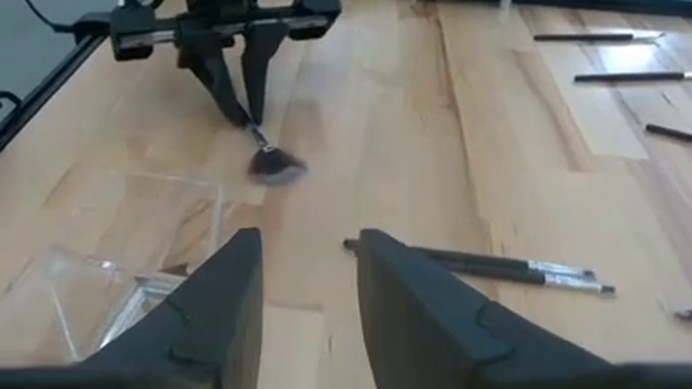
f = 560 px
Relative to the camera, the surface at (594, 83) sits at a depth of 53.6 centimetres.
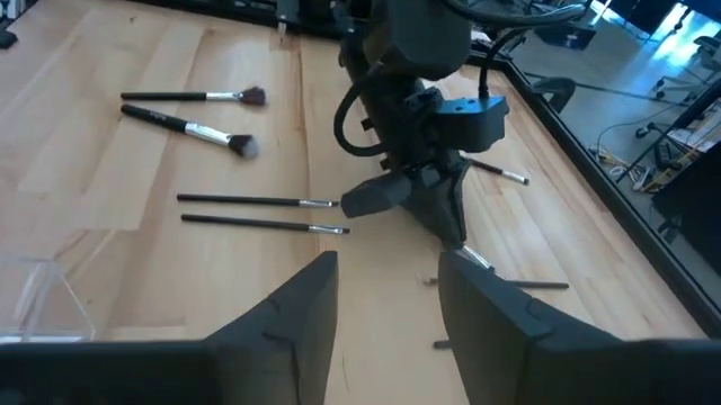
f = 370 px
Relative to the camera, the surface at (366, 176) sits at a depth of 39.3 centimetres.
